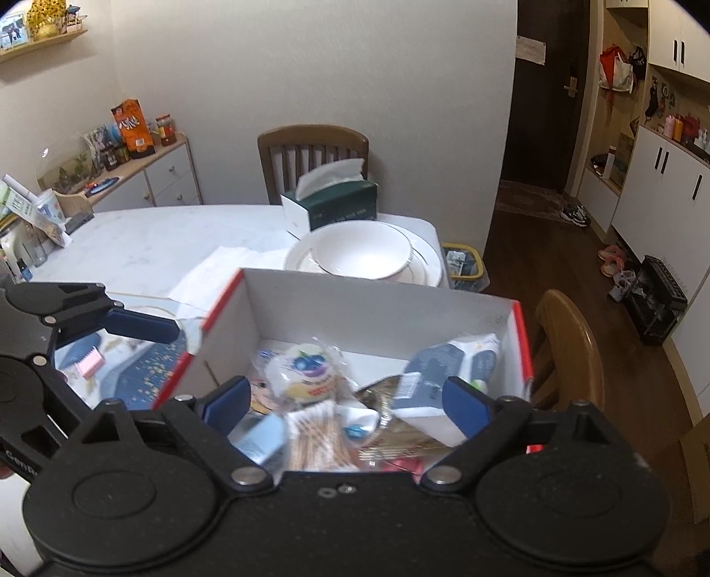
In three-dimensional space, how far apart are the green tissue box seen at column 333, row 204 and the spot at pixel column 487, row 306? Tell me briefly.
~31.1 cm
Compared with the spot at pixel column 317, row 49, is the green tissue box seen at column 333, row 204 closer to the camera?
Yep.
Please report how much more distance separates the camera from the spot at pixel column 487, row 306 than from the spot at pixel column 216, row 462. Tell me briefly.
By about 23.2 cm.
